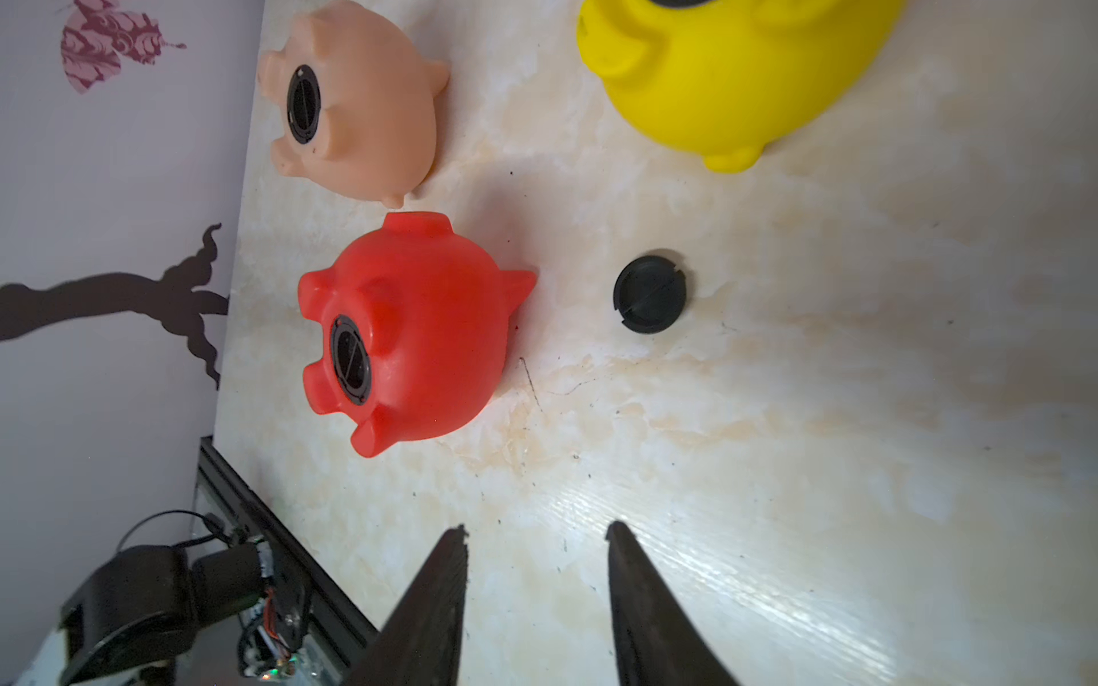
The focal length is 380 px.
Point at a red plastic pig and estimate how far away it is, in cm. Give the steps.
Pixel: (413, 301)
Opposite edges: (308, 273), (491, 393)
Size in the image = sqrt((491 - 308)**2 + (393 - 273)**2) = 219 px
Real size ~ 11.2 cm
Depth = focal length * real size / size in the image = 380 * 11.2 / 219 = 19.4 cm
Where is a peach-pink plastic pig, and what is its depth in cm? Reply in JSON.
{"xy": [352, 87], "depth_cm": 23.5}
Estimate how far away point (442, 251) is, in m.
0.194
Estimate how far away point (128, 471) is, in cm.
58.7
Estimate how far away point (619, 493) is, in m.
0.208
